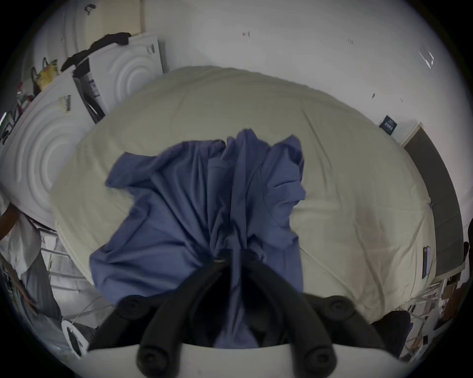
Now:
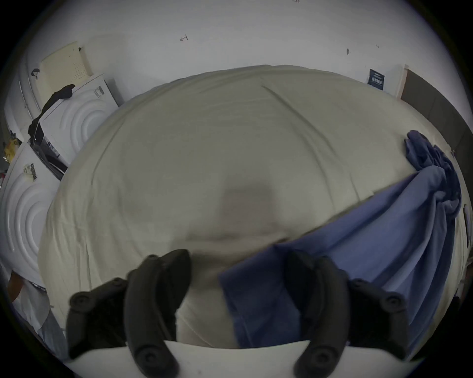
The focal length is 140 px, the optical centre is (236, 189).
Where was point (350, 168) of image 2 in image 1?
[338, 178]
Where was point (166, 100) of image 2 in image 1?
[232, 89]
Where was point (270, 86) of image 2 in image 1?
[309, 113]
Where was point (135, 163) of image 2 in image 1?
[228, 135]
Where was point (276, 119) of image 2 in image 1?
[311, 142]
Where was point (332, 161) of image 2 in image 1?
[331, 172]
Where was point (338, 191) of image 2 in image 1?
[330, 184]
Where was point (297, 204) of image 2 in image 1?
[314, 183]
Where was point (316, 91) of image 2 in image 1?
[336, 128]
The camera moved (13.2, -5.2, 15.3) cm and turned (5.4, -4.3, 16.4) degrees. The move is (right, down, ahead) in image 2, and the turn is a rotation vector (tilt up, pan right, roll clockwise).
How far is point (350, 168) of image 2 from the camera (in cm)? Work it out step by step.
In image 1: (338, 178)
Lens distortion: too large to triangulate
Depth by eye ≈ 12.7 cm
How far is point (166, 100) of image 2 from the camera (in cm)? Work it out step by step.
In image 1: (232, 89)
Lens distortion: too large to triangulate
Depth by eye ≈ 34.2 cm
